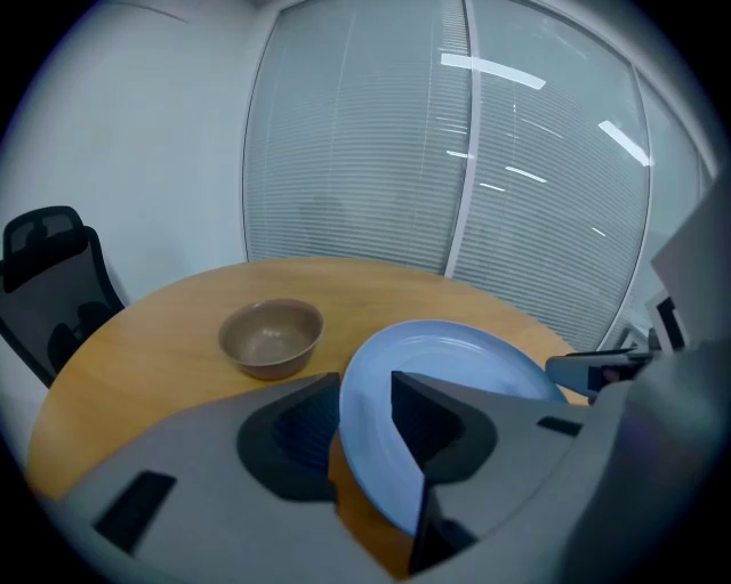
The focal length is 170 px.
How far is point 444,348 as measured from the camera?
192mm

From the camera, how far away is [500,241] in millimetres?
514

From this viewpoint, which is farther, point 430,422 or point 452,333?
point 452,333

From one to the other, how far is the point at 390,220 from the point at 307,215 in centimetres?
36.2

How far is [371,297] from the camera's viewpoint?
1.243 ft

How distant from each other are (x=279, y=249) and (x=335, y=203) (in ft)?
1.246

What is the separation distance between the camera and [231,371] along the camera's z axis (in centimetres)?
16.2

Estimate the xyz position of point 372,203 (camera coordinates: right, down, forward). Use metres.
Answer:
(0.023, -0.338, 0.611)

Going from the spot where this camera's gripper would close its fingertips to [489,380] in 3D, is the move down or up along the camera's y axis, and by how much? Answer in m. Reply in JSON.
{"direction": "down", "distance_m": 0.045}

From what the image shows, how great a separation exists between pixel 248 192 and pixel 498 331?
1167 mm

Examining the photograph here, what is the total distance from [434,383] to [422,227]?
61.6cm

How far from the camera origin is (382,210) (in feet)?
2.008

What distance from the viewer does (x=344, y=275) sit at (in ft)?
1.591

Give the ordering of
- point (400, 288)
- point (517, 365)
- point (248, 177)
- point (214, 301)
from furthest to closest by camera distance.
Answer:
point (248, 177)
point (400, 288)
point (214, 301)
point (517, 365)

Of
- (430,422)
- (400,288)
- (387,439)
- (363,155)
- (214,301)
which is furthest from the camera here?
(363,155)

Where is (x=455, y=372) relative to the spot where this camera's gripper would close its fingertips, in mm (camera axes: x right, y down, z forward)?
(89, 36, 58)

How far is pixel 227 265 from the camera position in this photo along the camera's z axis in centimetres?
81.6

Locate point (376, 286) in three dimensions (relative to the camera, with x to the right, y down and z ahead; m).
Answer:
(0.024, -0.013, 0.430)

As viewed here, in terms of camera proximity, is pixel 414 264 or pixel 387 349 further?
pixel 414 264

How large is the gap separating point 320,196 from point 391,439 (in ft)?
2.557

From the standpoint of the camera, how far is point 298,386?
2.91 inches

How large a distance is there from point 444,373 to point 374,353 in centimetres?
8.1

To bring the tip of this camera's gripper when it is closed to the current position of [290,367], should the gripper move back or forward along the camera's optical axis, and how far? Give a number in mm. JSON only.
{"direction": "forward", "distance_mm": 47}

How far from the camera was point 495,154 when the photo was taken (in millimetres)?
411

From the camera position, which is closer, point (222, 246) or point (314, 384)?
point (314, 384)

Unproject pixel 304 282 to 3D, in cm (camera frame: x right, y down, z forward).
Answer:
(-15.6, -2.5, 41.5)

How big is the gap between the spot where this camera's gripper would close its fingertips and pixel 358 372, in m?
0.061
